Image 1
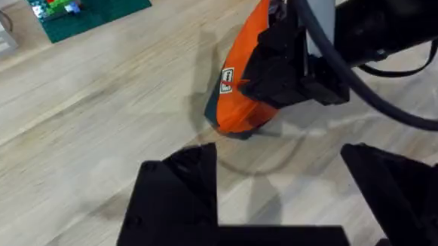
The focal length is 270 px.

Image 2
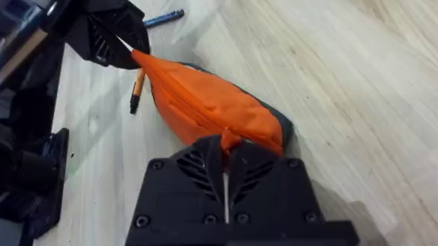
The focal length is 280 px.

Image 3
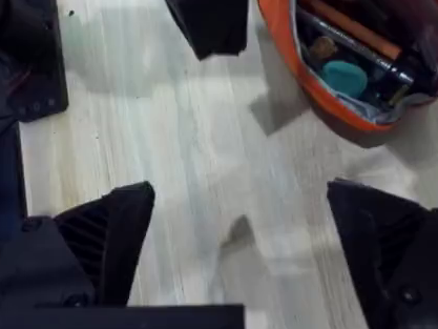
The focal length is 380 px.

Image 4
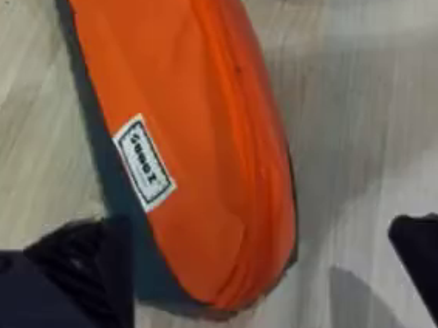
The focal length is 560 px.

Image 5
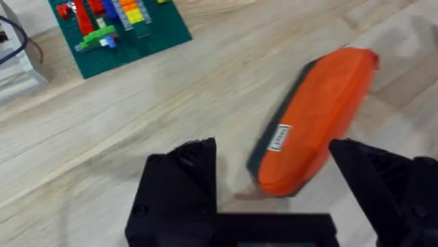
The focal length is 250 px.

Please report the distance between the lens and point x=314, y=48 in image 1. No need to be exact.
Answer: ~24 centimetres
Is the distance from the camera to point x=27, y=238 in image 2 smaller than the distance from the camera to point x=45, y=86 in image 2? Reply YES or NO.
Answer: YES
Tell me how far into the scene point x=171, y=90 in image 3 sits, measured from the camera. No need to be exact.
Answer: ~43 centimetres
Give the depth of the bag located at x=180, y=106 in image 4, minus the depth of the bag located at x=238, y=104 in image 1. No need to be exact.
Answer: -13 centimetres
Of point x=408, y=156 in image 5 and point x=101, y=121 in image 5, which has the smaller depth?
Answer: point x=101, y=121 in image 5
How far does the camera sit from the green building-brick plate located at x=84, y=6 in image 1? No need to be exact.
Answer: ~42 centimetres
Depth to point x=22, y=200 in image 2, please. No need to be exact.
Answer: ~48 centimetres
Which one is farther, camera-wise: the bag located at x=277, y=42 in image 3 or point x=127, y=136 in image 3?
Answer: point x=127, y=136 in image 3
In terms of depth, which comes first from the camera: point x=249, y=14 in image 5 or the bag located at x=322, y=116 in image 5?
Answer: the bag located at x=322, y=116 in image 5
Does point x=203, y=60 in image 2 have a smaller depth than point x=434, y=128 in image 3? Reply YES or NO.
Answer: NO
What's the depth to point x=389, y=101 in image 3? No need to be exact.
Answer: ~34 centimetres
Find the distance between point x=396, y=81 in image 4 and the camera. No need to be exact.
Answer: ~33 centimetres
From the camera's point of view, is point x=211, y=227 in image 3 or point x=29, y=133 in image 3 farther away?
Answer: point x=29, y=133 in image 3
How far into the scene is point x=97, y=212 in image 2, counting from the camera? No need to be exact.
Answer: ~40 centimetres
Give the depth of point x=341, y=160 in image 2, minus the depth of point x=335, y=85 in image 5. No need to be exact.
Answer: -6 centimetres
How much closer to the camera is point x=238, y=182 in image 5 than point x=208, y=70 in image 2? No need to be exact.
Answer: 5 centimetres
